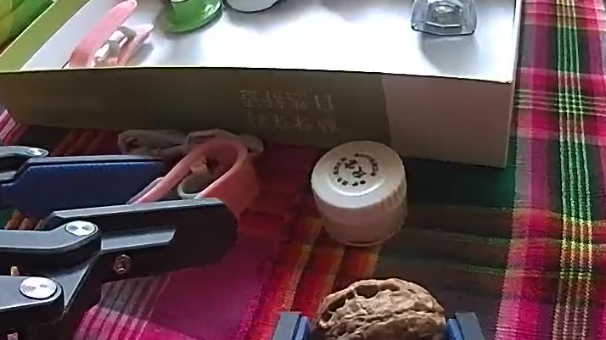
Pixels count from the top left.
After a quarter turn clockwise of the image, which of the bottle at x=358, y=192 or the walnut lies closer to the left edge?
=> the walnut
If a printer prints this photo starting from its bottom edge, which of the walnut or the bottle at x=358, y=192 gets printed first?
=> the walnut
Would a small pan to the left move the box at x=444, y=129 closer to the edge of the picture?
=> yes
